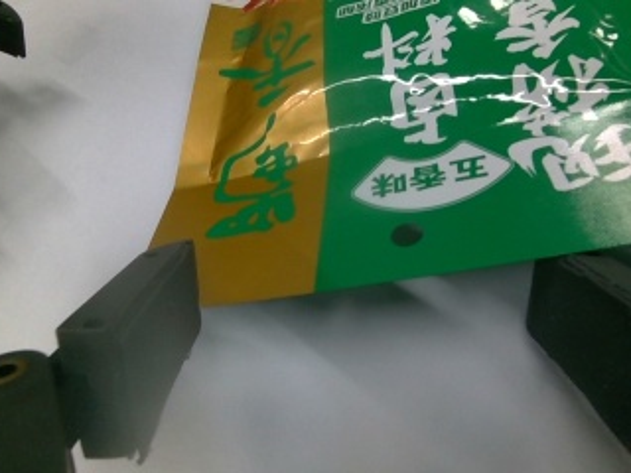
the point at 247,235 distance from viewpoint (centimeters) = 11.0
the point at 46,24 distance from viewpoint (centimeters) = 26.7
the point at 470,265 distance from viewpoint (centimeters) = 9.7
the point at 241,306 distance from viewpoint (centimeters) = 13.0
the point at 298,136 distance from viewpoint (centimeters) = 14.1
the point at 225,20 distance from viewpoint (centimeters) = 19.5
